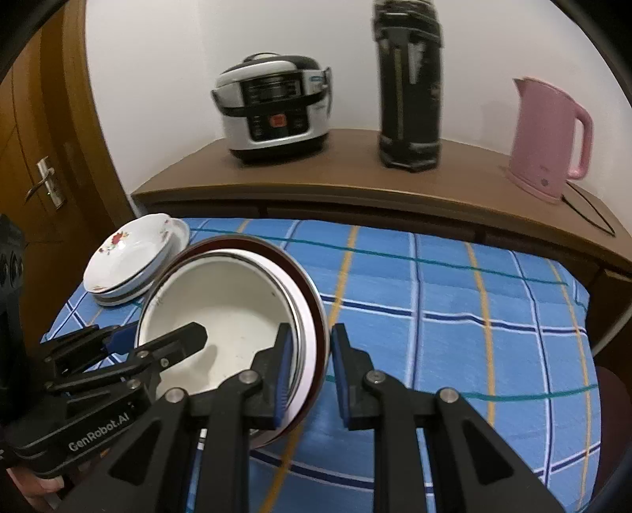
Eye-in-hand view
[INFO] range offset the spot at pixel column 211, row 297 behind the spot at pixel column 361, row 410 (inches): 3.4
